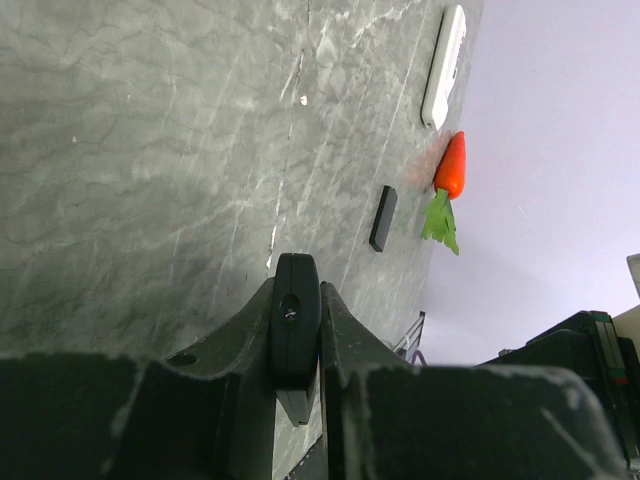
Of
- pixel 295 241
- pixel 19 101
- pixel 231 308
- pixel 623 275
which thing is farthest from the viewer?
pixel 623 275

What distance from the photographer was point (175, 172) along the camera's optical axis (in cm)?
13.3

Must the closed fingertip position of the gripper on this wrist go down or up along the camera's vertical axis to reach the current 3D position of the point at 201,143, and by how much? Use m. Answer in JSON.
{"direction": "up", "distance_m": 0.053}

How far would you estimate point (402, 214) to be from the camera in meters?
0.452

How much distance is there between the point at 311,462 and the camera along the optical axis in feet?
1.075

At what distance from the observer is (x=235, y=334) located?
0.092 metres

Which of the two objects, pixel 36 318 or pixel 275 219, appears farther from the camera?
pixel 275 219

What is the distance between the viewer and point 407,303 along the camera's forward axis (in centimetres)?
60.7

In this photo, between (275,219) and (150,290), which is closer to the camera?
(150,290)

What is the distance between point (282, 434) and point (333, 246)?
13.3 centimetres

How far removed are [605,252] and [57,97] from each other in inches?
31.25

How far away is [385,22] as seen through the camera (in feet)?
0.915

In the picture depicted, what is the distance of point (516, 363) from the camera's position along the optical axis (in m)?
0.178

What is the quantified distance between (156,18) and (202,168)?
49 mm

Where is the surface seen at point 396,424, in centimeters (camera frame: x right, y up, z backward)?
(0.6, -1.5, -3.1)

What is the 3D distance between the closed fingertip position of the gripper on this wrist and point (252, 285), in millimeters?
51

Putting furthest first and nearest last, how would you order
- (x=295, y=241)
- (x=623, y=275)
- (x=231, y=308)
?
(x=623, y=275), (x=295, y=241), (x=231, y=308)

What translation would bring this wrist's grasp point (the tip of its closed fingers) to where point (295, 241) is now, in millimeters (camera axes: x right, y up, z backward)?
(-7, 18, -75)

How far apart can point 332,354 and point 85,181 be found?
0.264ft

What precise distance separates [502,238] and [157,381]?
775mm

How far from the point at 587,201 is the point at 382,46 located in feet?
1.872

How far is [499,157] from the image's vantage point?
0.721 meters

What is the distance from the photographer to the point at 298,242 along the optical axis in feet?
0.743

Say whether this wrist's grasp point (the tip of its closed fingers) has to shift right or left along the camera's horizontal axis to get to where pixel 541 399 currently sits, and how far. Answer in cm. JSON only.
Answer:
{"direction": "right", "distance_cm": 2.5}

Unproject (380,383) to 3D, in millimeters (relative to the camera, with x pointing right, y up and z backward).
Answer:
(5, -12, -33)

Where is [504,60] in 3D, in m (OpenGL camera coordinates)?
(0.340, 0.333, -0.709)
